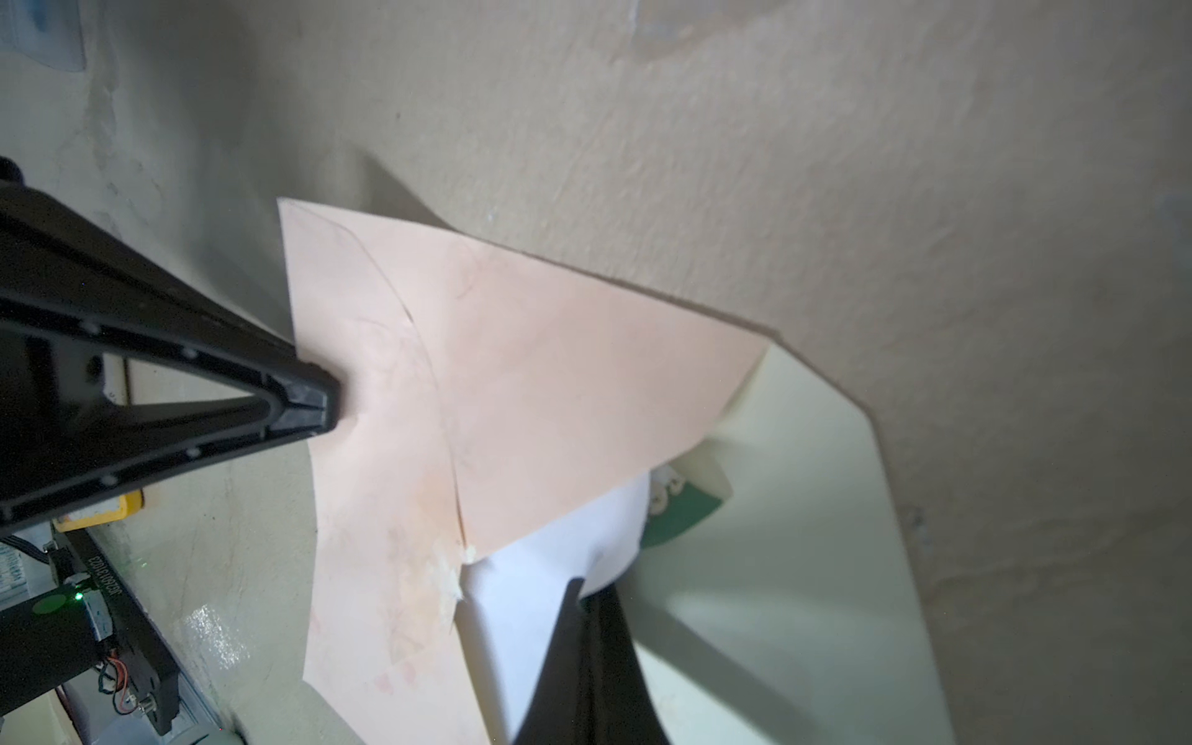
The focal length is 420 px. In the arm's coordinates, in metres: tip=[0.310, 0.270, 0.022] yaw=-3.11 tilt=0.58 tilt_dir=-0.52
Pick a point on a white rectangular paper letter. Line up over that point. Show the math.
White rectangular paper letter: at (515, 594)
Spot straight below the gripper: (594, 594)
Offset right in the picture ≈ -0.021 m
Offset up in the picture ≈ -0.004 m
Picture right, in the arm's axes = (cos(yaw), sin(yaw)) = (cos(-3.11), sin(-3.11)) = (-1.000, -0.032)
Picture up, in the arm's axes = (-sin(yaw), cos(yaw)) = (0.032, -1.000)
Move = offset right * picture right + offset up * picture up = -0.021 * (-1.000, -0.032) + (-0.004) * (0.032, -1.000) = (0.021, 0.005) m
New position = tip + move = (0.310, 0.270) + (0.021, 0.005) = (0.331, 0.275) m
Length of the move = sqrt(0.021^2 + 0.005^2) = 0.022 m
Already lined up (within 0.02 m)? 0.022 >= 0.02, so no
